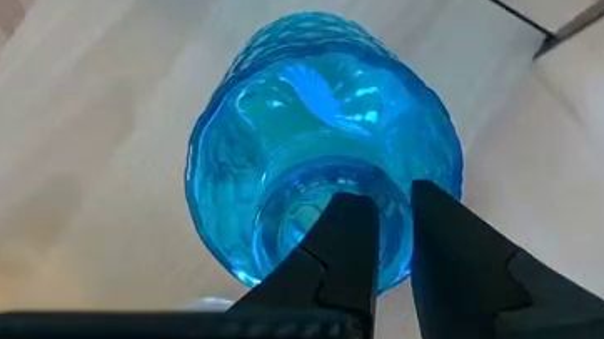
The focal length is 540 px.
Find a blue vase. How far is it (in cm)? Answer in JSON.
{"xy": [324, 122], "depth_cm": 11.0}
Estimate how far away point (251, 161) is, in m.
0.109
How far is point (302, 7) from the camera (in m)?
0.233
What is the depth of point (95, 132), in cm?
23.6
